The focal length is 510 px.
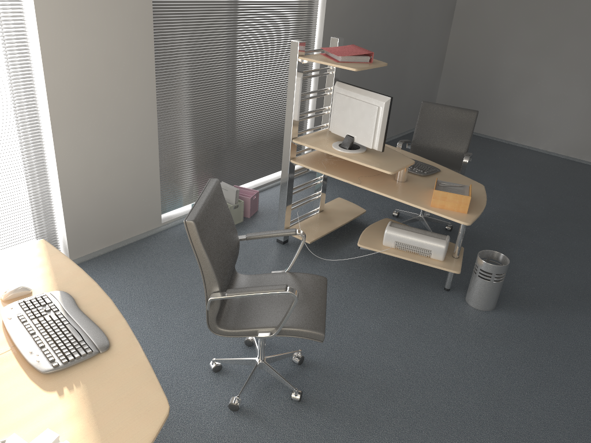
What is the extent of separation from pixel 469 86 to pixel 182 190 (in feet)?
16.0

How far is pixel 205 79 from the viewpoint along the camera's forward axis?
4.11 meters

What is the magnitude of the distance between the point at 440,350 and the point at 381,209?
198 cm

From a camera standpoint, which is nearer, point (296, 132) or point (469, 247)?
point (296, 132)

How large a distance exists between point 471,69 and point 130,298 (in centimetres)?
591

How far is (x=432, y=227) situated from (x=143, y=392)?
11.3 feet

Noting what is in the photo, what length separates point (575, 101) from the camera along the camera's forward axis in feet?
21.5

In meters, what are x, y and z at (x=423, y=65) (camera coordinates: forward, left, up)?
(6.97, -1.75, 2.13)

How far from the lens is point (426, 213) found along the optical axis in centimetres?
477

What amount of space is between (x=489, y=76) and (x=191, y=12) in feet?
15.8

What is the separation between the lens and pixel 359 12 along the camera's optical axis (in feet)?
17.6

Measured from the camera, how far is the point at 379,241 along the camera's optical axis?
12.2 feet

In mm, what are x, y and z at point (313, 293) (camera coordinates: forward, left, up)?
(2607, -93, -369)

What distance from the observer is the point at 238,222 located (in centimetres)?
440

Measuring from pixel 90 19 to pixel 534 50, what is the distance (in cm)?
570

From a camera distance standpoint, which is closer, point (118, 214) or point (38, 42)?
point (38, 42)

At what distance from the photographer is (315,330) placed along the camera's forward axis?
2.36m

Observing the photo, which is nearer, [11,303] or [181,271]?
[11,303]

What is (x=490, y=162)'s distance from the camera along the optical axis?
6411mm

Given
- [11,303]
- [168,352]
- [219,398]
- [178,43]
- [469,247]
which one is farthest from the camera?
[469,247]

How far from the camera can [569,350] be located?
10.6 feet

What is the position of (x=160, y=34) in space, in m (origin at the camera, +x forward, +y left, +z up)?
(3.65, 0.96, 1.33)

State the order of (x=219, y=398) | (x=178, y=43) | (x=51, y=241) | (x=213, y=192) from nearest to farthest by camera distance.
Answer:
1. (x=213, y=192)
2. (x=219, y=398)
3. (x=51, y=241)
4. (x=178, y=43)
